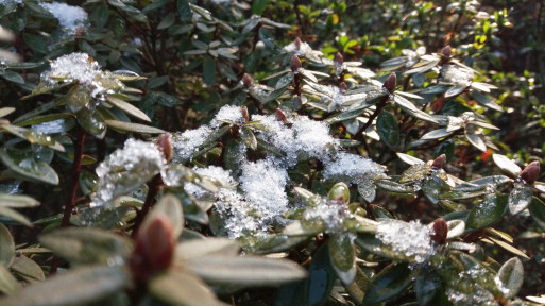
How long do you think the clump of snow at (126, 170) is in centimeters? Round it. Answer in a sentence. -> That's around 4cm.
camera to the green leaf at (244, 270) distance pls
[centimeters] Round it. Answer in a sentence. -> The camera is 25cm from the green leaf at (244, 270).
